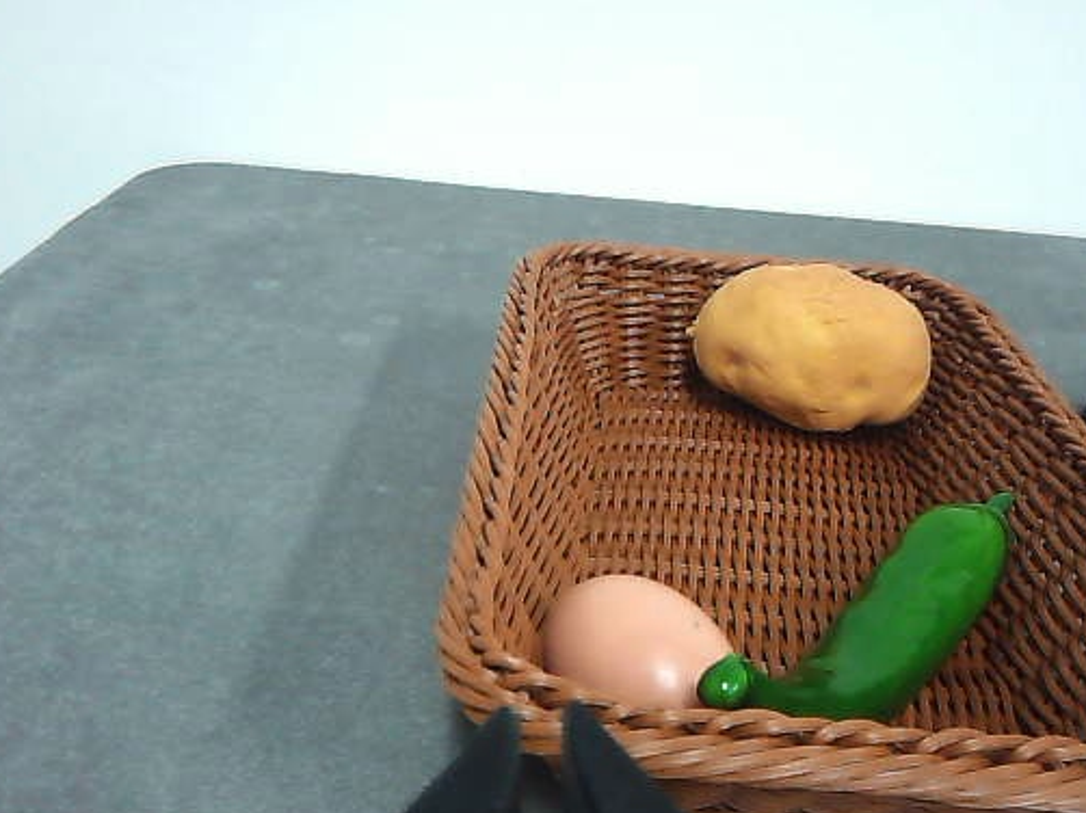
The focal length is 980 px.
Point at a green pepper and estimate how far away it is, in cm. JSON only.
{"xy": [894, 612], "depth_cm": 27.4}
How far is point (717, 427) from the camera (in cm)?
41.1
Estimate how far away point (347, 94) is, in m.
0.684
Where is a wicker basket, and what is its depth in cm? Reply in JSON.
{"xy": [526, 411], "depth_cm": 30.9}
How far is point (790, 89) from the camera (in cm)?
67.6
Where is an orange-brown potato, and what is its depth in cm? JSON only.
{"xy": [812, 344], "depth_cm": 37.2}
